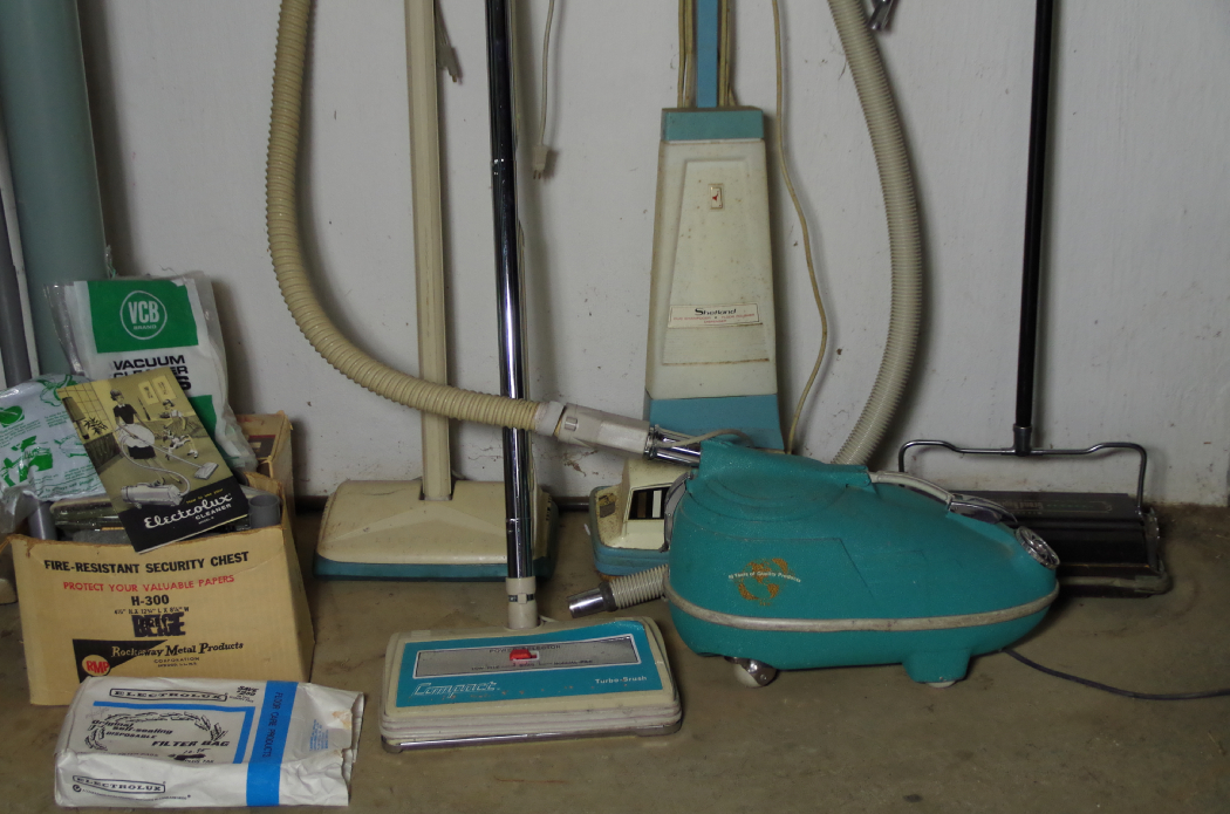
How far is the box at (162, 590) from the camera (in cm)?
250.4
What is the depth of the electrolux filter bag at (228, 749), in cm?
236.6
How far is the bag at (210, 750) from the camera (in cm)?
236.6
